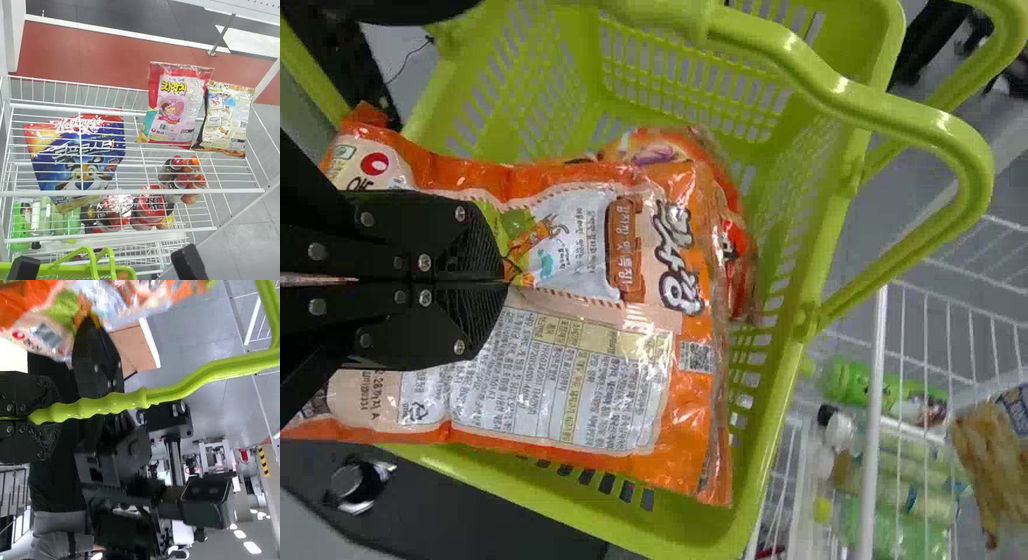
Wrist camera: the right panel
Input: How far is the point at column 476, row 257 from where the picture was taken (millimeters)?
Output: 155 millimeters
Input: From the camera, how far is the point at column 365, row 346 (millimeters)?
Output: 112 millimeters
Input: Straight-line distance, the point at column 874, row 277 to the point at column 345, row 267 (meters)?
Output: 0.184 meters
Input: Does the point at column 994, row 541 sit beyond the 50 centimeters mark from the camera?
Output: no
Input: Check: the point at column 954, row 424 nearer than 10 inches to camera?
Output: no
